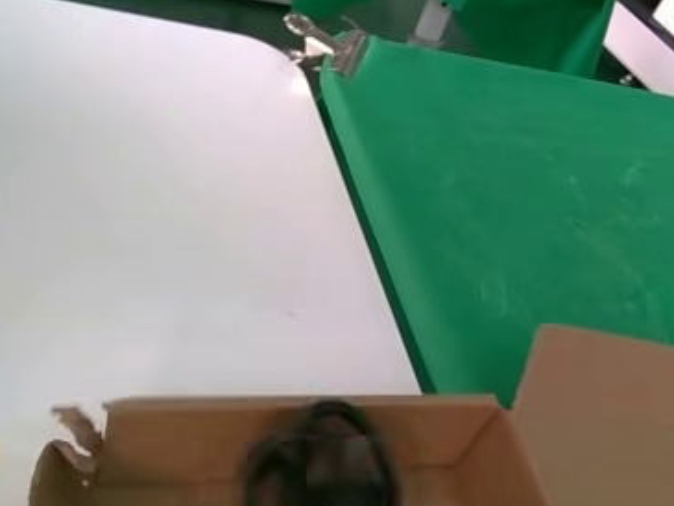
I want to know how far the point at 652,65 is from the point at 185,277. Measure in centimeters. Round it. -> Approx. 233 cm.
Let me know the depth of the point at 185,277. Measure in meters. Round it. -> Approx. 0.40 m.
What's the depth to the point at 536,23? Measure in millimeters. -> Approx. 1222 mm.
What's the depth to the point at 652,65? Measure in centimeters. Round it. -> Approx. 233 cm.
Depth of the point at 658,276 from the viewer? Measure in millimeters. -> Approx. 506 mm.
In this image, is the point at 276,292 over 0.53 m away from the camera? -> No.
